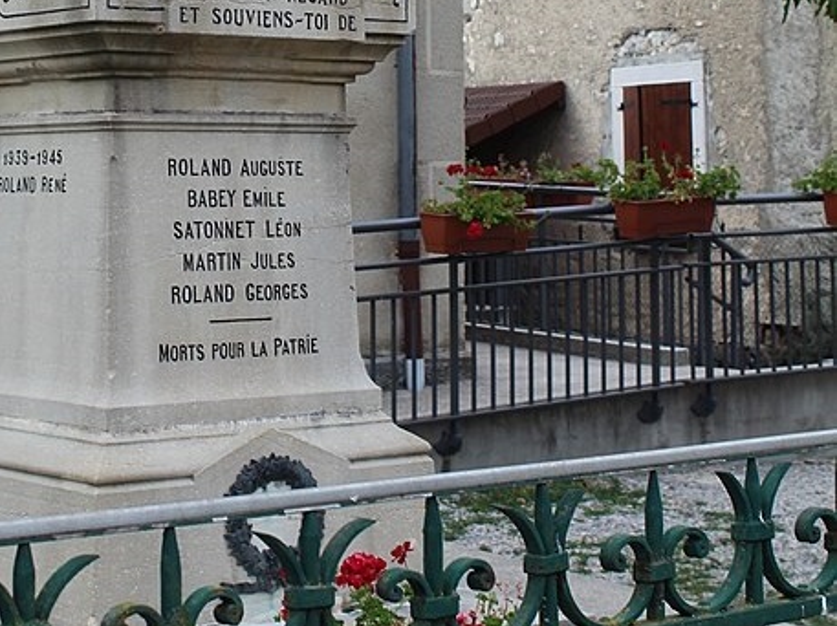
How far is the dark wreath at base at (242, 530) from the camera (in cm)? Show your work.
Edge pixels: (288, 455), (242, 588)
True size ~ 31.2 cm
Apparent size = sqrt((288 - 242)**2 + (588 - 455)**2) = 141 px
Focal length ~ 2050 px
Depth = focal length * true size / apparent size = 2050 * 31.2 / 141 = 453.6 cm
